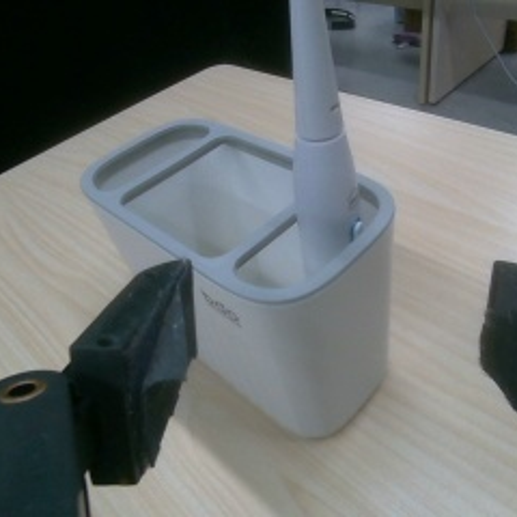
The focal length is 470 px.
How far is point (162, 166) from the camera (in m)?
0.226
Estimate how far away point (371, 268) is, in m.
0.178
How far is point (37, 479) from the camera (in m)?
0.049
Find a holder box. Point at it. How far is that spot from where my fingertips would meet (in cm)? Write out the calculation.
Where the fingertips would meet: pixel (333, 285), depth ≈ 11.2 cm
Holder box: pixel (190, 190), depth ≈ 25.0 cm
Forward = object depth - fingertip depth = 25.0 - 11.2 = 13.8 cm
Right of the fingertips ≈ -6.5 cm
Down from the fingertips ≈ -4.3 cm
Straight-line distance = √(forward² + right² + down²) = √(13.8² + (-6.5)² + (-4.3)²) = 15.8 cm
